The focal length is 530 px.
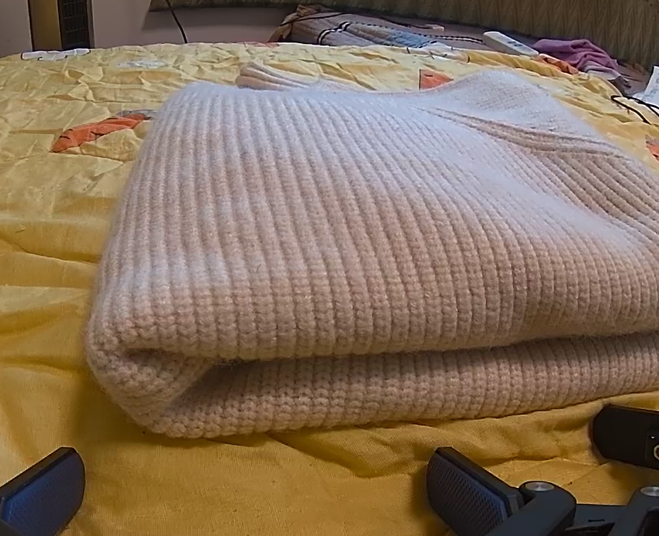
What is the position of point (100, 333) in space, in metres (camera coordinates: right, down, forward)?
(-0.056, 0.016, 0.122)

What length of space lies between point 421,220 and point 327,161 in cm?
3.9

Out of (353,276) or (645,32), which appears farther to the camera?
(645,32)

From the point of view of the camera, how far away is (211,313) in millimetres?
126

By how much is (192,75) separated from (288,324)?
0.467 m

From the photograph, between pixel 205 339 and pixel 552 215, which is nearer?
pixel 205 339

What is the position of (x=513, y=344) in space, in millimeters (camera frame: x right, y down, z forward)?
(58, 23, 159)

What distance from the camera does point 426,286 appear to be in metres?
0.142

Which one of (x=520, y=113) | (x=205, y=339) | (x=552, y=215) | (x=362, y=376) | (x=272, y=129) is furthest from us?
(x=520, y=113)

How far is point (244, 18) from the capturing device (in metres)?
1.384

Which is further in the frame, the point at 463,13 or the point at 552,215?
the point at 463,13

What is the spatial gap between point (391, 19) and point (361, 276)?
1.486 meters

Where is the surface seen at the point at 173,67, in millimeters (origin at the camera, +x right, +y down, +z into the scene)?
(-164, -226, 546)

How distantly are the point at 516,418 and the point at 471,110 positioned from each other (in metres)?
0.168

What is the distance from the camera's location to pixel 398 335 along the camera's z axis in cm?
13.9

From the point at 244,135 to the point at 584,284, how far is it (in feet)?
0.410

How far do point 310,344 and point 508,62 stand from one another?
0.848 metres

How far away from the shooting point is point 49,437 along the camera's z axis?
137mm

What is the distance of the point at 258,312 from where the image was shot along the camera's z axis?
13.0 cm

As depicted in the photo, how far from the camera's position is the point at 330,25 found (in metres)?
1.180

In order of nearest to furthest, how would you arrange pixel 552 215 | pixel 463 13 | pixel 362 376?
pixel 362 376, pixel 552 215, pixel 463 13

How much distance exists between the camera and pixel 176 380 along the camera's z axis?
0.132 m

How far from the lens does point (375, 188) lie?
6.29 inches
